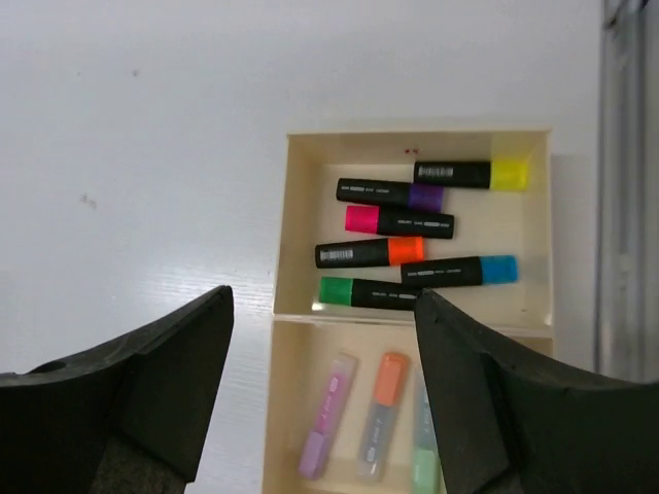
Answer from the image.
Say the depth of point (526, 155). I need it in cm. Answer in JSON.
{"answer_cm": 37.4}
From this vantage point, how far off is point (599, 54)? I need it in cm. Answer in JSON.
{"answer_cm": 39.7}
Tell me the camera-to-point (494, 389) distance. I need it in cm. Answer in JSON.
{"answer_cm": 7.4}
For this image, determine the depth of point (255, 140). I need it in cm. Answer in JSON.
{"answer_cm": 44.8}
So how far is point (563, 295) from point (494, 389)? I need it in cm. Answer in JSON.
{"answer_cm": 34.7}
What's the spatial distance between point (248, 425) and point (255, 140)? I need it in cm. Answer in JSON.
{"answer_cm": 30.0}
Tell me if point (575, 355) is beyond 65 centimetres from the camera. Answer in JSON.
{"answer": false}
